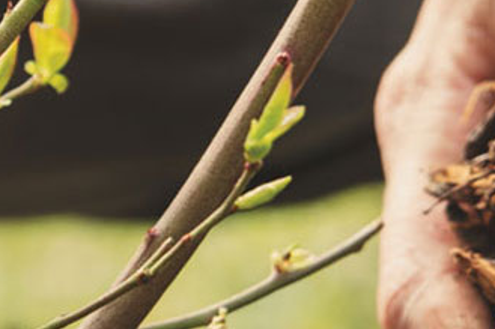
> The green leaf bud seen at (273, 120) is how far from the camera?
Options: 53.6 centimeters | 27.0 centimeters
27.0 centimeters
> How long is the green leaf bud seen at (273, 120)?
1.6 centimeters
